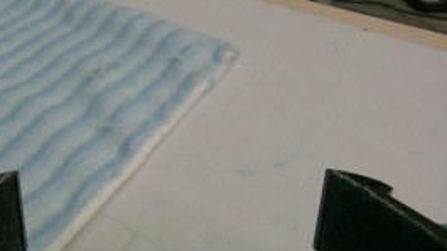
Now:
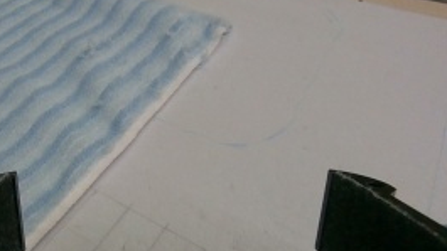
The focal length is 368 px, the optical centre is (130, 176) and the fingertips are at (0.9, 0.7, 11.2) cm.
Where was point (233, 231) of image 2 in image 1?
out of view
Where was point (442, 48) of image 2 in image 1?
[445, 81]
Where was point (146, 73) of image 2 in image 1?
[155, 96]
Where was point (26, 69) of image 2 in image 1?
[35, 87]
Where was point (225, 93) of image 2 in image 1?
[233, 119]
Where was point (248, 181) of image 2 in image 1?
[255, 209]
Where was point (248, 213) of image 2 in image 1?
[255, 242]
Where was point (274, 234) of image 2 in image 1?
out of view
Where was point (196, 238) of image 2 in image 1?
out of view
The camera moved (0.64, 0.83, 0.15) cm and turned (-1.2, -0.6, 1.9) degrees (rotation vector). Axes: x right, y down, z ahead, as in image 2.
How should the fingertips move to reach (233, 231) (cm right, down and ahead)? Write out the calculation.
Same point in image 1: out of view, so can't triangulate
Estimated depth ≈ 16.0 cm
Right of the camera = (x - centre x) · depth / focal length = (233 - 130) · 16.0 / 368 = 4.5 cm
Down from the camera = (y - centre y) · depth / focal length = (231 - 176) · 16.0 / 368 = 2.4 cm
From the fingertips = (right, down, depth) - fingertips = (4.5, 2.4, 16.0) - (0.9, 0.7, 11.2) = (3.6, 1.7, 4.8) cm
Is that point where the fingertips would close? no
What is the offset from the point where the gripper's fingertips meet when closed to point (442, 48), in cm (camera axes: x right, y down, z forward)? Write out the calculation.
Same point in image 1: (445, 81)
Lens distortion: small
Corrected for the turn = (445, 81) rotated by (1.2, 0.6, -1.9) degrees = (450, 61)
Disparity in y = 61 - 48 = 13 px
Pixels from centre = 61 - 176 = -115 px
Depth = (focal length · move down - pixels from centre · move ahead) / disparity = (368 · 0.83 - (-115) · 0.15) / 13 = (305.44 - (-17.25)) / 13 = 322.69 / 13 = 24.8 cm
Right of the camera ≈ 21.2 cm
Down from the camera ≈ -8.8 cm
From the fingertips = (right, down, depth) - fingertips = (21.2, -8.8, 24.8) - (0.9, 0.7, 11.2) = (20.3, -9.5, 13.6) cm
Is that point where the fingertips would close? no
